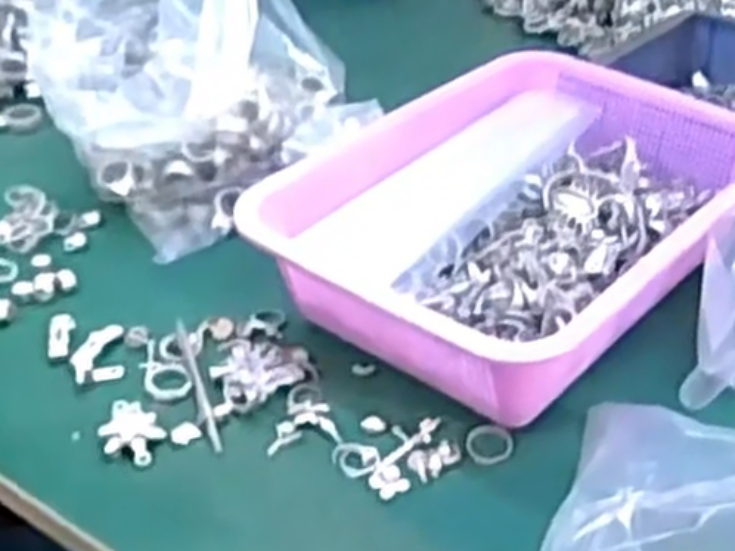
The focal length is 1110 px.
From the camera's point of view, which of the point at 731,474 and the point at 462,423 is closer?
the point at 731,474

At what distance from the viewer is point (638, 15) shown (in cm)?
96.3

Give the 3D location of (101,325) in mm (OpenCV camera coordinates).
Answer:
(-149, 28, 673)

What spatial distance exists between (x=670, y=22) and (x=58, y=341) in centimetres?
51.0

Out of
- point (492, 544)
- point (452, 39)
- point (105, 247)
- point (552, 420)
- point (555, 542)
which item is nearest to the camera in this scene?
point (555, 542)

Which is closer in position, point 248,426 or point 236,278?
point 248,426

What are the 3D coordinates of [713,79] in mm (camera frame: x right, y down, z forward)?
(276, -157, 857)

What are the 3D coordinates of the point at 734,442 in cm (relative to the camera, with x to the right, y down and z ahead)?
(18.2, 8.4, 53.7)

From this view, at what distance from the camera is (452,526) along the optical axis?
54.9 cm

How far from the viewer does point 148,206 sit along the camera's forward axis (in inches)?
30.13

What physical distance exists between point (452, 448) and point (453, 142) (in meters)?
0.234

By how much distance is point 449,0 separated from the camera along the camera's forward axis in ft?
3.478

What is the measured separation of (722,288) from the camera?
60.8 centimetres

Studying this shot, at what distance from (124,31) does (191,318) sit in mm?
237

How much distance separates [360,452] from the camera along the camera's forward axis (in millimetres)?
582

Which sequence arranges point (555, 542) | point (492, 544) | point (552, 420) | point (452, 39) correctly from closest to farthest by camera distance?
point (555, 542) → point (492, 544) → point (552, 420) → point (452, 39)

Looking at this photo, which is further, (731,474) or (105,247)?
(105,247)

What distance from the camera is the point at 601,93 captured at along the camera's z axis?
0.746 meters

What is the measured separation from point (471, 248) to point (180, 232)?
19.9 cm

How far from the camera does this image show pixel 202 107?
713 millimetres

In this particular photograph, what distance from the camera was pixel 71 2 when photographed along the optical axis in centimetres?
79.7

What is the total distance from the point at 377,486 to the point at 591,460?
0.107 meters

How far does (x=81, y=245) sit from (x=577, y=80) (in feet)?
1.125
